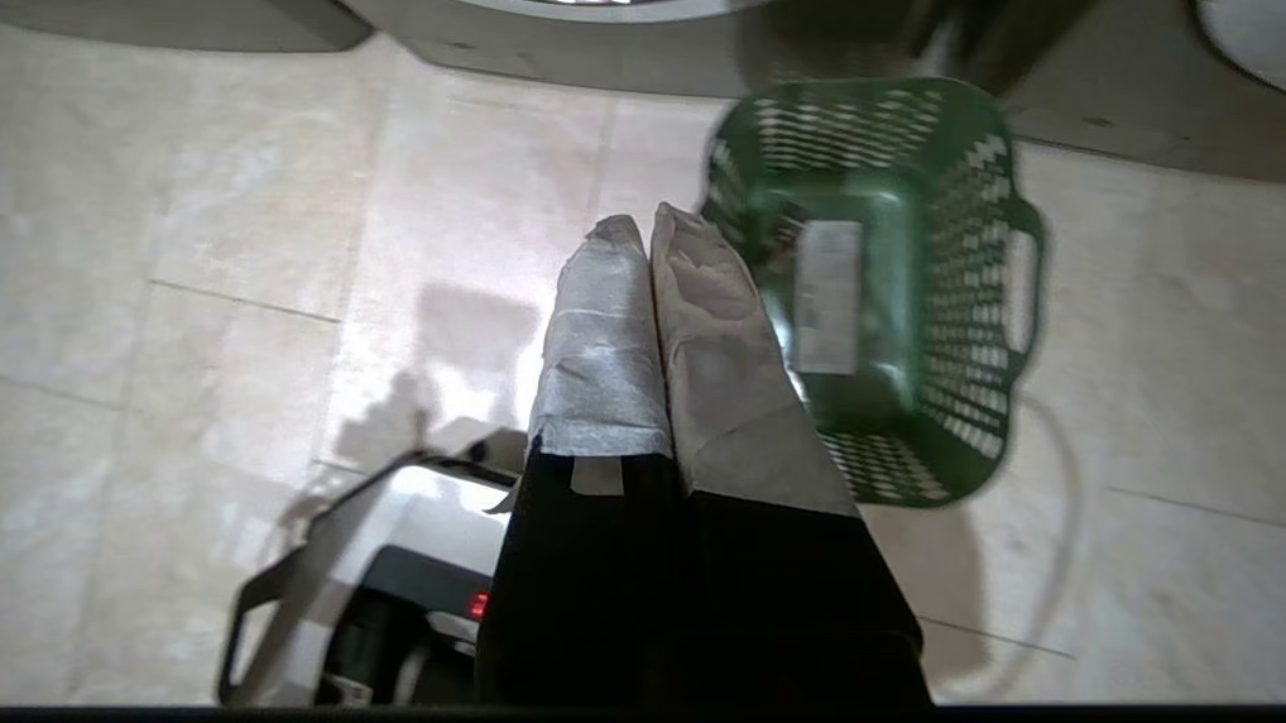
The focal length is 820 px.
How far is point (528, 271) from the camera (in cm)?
112.8
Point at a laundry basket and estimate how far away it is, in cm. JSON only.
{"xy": [871, 212], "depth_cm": 102.8}
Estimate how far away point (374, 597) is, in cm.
88.9
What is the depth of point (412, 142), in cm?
118.4
